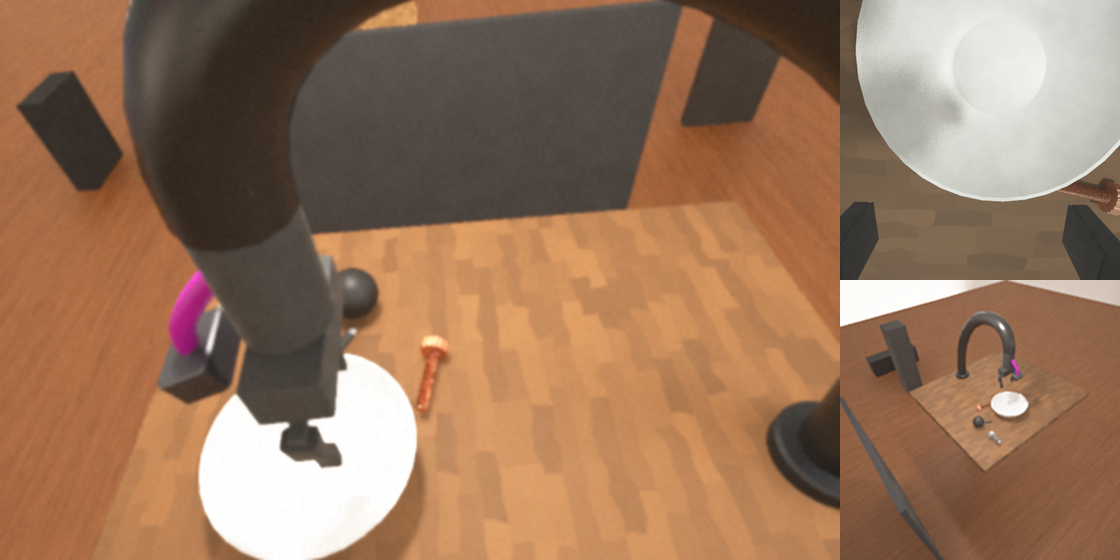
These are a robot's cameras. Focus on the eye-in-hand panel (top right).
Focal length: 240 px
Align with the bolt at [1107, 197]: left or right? right
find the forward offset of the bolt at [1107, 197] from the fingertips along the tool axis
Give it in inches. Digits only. 4.7
